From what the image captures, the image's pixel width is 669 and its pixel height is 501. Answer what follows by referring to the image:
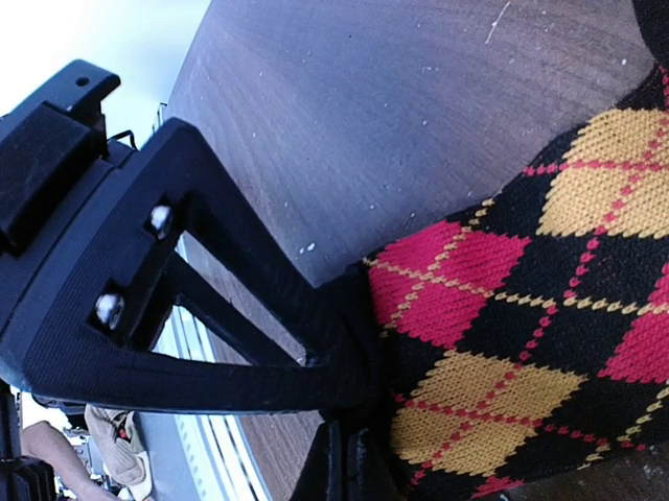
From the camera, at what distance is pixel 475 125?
0.334 ft

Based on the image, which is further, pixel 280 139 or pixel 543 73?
pixel 280 139

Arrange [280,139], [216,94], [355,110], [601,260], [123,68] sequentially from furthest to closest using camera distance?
[123,68], [216,94], [280,139], [355,110], [601,260]

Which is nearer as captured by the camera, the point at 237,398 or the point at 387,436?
the point at 237,398

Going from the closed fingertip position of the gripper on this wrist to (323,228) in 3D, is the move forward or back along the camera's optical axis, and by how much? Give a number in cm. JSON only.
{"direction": "forward", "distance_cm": 6.1}

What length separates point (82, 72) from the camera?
0.058 metres

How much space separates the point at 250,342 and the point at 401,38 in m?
0.136

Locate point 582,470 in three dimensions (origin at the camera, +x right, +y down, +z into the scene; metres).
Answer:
(0.063, 0.057, 0.064)

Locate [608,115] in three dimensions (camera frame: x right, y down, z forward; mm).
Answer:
(62, -31, 61)

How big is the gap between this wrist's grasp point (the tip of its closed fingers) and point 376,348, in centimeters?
2.8

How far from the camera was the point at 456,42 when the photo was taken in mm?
108

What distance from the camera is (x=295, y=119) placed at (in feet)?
0.597

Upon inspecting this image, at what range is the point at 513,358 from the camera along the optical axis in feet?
0.241

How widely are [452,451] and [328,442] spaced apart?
0.104 feet

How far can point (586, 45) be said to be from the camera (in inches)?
2.86

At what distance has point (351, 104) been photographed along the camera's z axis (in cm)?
14.8

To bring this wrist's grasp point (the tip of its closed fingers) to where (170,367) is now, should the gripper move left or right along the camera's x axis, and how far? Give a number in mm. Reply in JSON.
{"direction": "left", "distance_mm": 32}

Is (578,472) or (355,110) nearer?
(578,472)

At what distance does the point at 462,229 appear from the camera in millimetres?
91

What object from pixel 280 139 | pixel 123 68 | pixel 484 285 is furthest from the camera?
pixel 123 68

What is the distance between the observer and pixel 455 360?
3.28 inches

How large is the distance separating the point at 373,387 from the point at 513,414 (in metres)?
0.038

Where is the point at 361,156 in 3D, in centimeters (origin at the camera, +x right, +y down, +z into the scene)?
(0.9, -3.7, 14.0)

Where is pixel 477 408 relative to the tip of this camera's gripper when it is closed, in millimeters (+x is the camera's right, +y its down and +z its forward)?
(32, -15, -16)

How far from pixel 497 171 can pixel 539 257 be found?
3.3 centimetres

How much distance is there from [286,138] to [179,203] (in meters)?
0.128

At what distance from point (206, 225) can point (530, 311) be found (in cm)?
7.8
